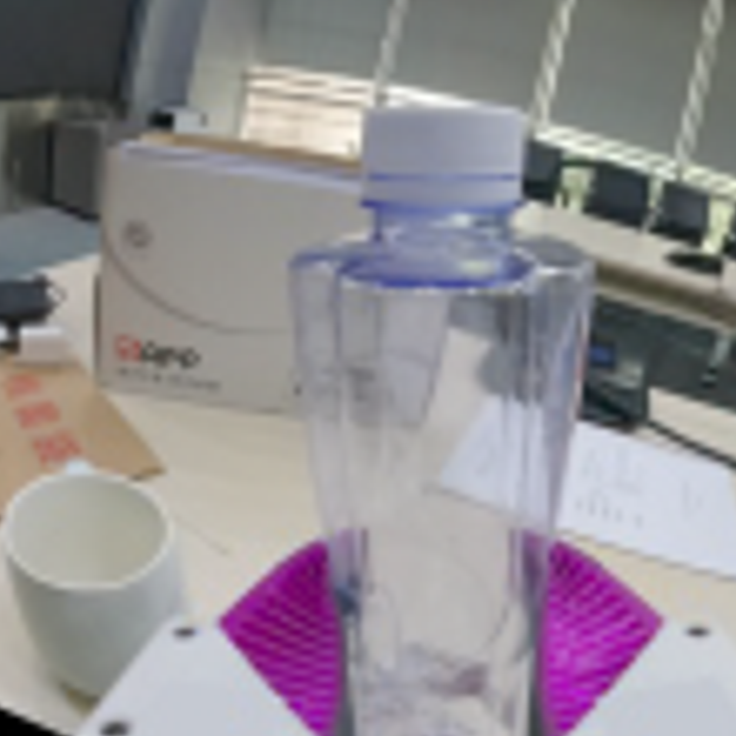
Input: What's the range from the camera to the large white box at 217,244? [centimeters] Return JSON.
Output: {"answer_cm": 46.6}
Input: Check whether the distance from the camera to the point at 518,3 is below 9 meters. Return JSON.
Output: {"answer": true}
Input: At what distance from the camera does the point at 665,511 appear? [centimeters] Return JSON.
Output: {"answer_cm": 48.5}
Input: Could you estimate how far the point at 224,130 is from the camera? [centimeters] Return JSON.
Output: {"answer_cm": 476.1}
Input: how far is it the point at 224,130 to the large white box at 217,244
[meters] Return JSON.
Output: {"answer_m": 4.866}
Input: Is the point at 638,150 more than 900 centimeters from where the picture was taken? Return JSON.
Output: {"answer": false}
